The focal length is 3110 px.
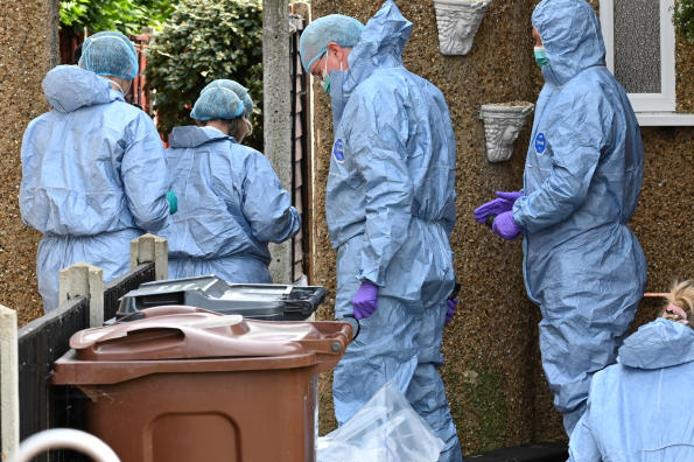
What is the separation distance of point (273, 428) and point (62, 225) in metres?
5.67

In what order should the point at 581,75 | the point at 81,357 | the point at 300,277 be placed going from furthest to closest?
the point at 300,277 > the point at 581,75 > the point at 81,357

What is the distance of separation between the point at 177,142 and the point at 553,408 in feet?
8.00

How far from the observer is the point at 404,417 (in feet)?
33.3

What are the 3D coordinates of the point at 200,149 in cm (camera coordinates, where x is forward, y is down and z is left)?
(1377, -36, 65)

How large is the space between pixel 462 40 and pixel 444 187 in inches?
78.3

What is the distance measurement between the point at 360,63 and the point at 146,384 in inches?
195

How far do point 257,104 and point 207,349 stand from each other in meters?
23.9

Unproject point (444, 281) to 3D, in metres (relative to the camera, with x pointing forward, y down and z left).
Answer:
(12.01, 0.20, -0.38)

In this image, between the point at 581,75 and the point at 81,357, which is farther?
the point at 581,75

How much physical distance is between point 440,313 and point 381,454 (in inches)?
99.2

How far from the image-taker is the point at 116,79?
13945 millimetres

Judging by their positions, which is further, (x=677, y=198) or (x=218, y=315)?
(x=677, y=198)

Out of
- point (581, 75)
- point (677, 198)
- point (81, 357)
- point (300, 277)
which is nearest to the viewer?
point (81, 357)

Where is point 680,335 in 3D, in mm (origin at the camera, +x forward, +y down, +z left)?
(9582, 322, -1028)

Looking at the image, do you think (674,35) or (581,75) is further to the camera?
(674,35)

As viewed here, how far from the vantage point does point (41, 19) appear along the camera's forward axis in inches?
568

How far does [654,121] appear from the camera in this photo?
14.7 m

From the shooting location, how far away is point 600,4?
1499 centimetres

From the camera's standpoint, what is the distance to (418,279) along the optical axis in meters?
11.8

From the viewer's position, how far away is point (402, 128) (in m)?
11.6

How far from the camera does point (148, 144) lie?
42.3 ft

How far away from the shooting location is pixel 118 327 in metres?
7.33
